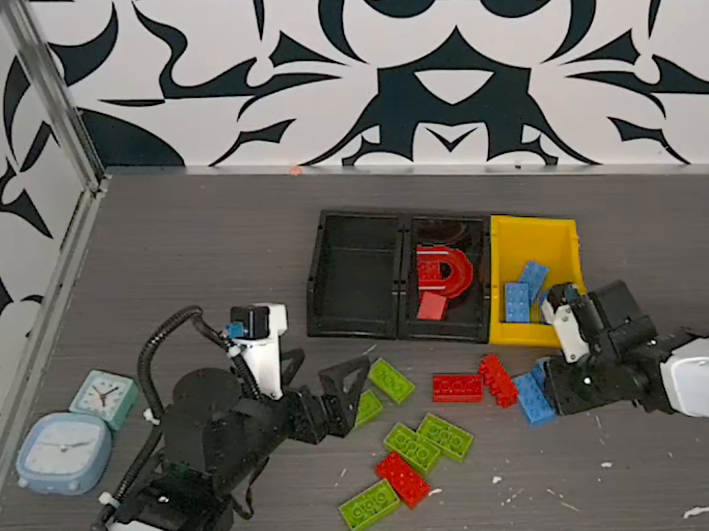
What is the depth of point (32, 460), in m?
0.890
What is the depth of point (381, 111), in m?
1.190
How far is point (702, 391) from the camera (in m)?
0.650
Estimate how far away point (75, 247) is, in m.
1.201
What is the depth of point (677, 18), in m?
1.083
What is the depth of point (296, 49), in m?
1.117
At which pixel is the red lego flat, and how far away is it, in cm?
(448, 388), 97.9 cm
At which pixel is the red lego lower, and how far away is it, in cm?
(412, 488), 88.8 cm
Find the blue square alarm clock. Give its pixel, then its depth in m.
(58, 453), 0.898 m
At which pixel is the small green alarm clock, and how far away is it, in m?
(112, 397), 0.959 m
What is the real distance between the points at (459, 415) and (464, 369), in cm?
6.8
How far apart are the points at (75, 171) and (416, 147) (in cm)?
56.3
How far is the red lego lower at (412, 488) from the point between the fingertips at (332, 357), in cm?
19.3
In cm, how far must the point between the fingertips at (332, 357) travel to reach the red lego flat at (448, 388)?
20.9
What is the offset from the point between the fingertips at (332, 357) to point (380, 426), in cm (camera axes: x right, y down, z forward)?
4.7, 10.2, 11.5
